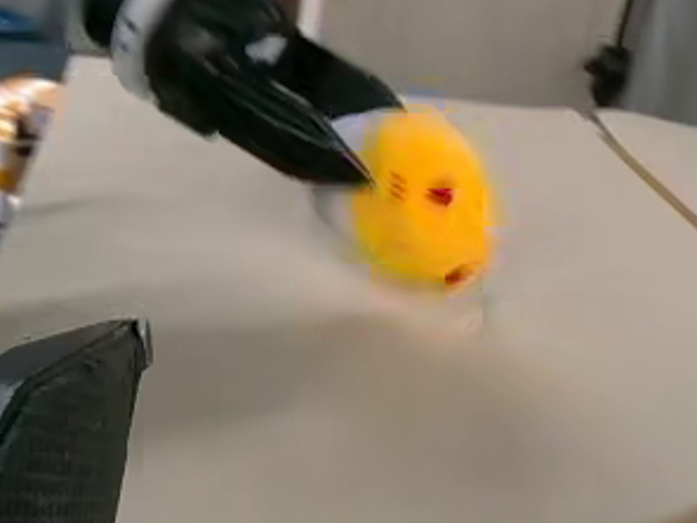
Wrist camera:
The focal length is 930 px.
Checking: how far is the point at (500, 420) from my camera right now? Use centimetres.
38.2 cm.
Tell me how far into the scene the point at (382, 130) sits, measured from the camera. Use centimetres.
35.3 cm.
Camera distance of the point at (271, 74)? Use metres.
0.376 m.
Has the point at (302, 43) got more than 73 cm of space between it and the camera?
No.
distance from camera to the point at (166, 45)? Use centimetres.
36.0 cm.
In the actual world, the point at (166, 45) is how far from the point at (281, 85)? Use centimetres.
5.1 cm.
